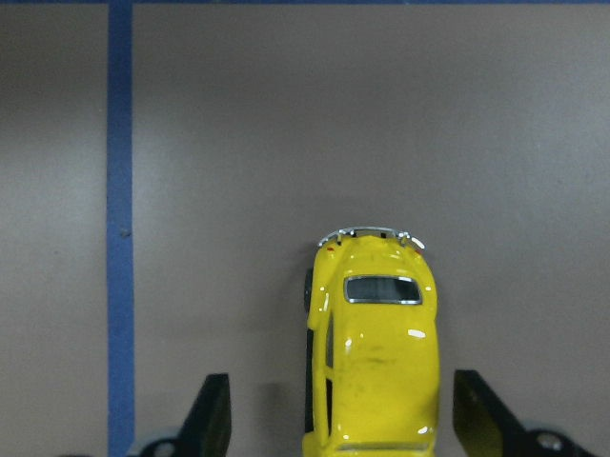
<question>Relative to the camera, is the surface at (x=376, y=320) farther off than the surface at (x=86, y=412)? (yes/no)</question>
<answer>No</answer>
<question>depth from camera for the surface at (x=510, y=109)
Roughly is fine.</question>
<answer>0.20 meters</answer>
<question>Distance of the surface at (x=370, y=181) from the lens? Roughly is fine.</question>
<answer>0.19 meters</answer>
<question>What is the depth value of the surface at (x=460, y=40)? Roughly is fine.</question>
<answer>0.20 meters</answer>
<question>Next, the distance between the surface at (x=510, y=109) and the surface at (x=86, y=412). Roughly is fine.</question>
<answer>0.22 meters</answer>
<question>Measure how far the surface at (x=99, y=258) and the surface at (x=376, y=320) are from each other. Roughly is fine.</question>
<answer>0.11 meters</answer>
